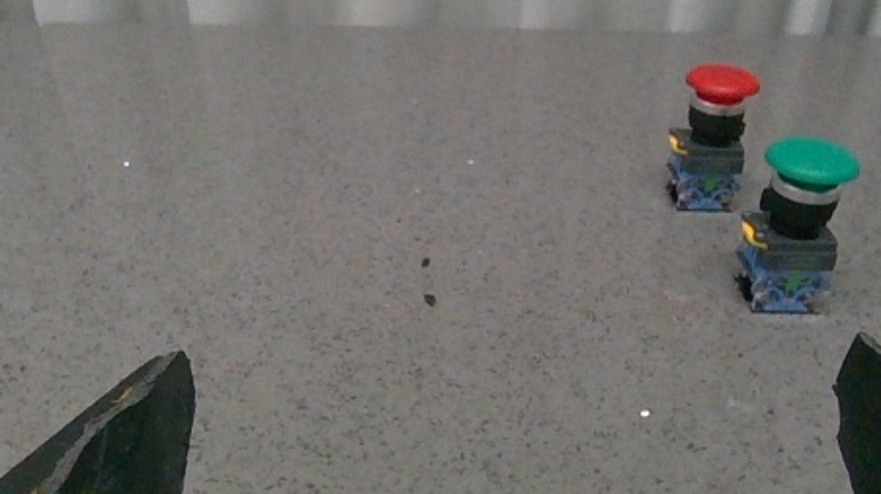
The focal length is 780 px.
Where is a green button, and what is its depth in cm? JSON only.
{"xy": [815, 164], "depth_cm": 32.4}
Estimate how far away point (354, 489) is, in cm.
26.9
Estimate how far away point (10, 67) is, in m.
0.650
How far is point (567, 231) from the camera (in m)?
0.421
